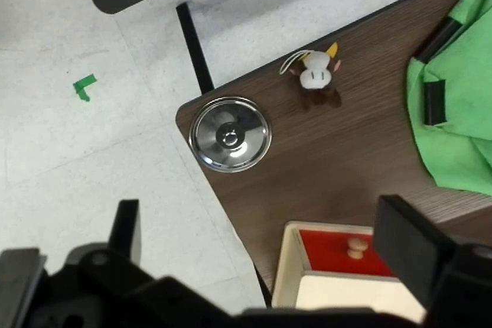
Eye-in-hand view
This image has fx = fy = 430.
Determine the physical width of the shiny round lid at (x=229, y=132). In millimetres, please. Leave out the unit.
94

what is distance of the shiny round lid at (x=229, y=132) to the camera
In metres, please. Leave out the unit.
0.527

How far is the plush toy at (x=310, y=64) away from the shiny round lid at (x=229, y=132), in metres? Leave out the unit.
0.126

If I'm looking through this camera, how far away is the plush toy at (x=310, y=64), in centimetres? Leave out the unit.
45.3

